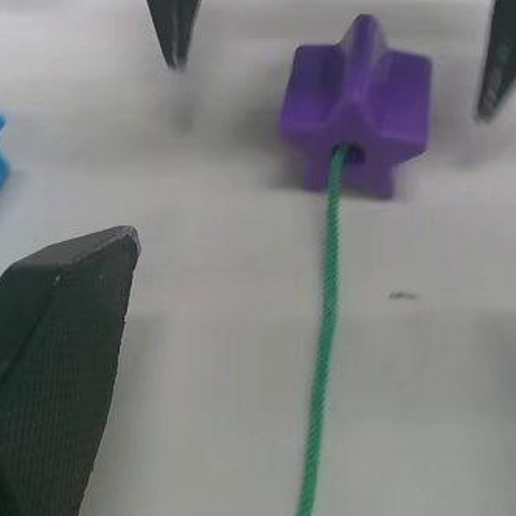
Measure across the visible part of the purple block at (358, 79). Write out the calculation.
True size ≈ 3.8 cm
Opposite edges: (349, 185), (365, 15)
Size in the image = sqrt((365 - 349)^2 + (185 - 15)^2) = 171 px
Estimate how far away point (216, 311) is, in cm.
11.9
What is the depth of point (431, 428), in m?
0.10
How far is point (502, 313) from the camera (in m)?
0.12
